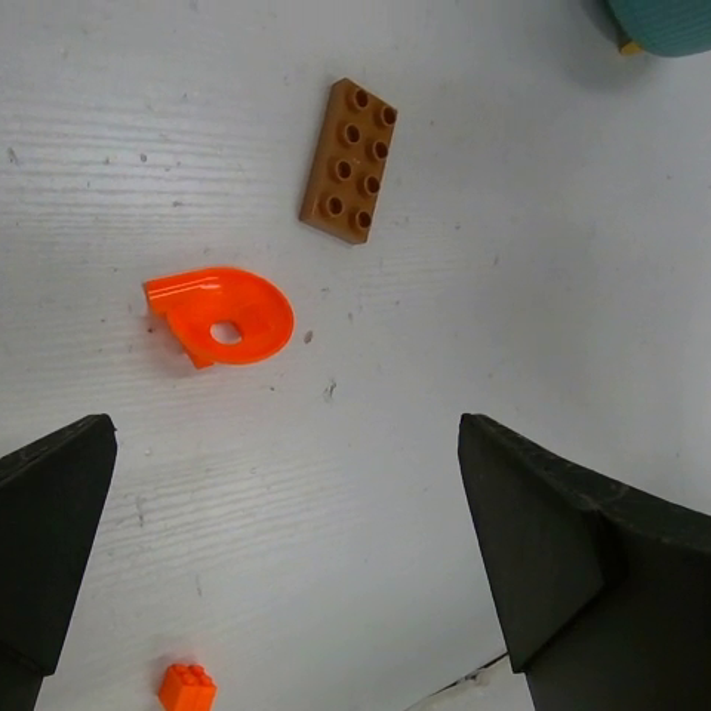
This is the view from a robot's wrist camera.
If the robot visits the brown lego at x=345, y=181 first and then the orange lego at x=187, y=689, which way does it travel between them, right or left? left
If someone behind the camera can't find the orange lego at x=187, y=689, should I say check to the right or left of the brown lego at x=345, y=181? left
